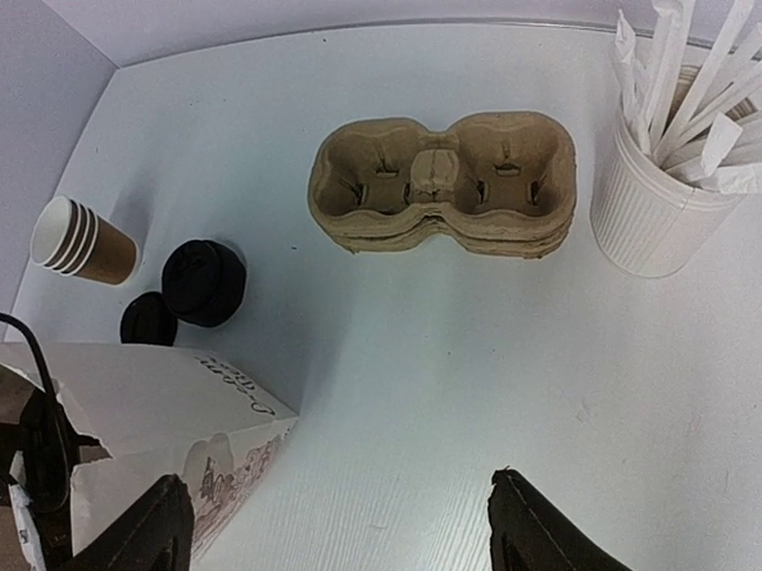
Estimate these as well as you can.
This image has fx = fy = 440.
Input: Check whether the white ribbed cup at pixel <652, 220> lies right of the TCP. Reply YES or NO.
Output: YES.
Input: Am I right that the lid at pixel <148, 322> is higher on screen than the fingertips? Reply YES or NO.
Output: YES.
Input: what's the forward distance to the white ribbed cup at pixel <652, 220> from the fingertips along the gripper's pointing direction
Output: The white ribbed cup at pixel <652, 220> is 6.6 in ahead.
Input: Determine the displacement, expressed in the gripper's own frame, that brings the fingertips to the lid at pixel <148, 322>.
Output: Measured from the fingertips in gripper coordinates, the lid at pixel <148, 322> lies 8.7 in left, 6.7 in down and 13.6 in forward.
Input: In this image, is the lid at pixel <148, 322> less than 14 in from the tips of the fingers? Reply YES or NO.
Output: NO.
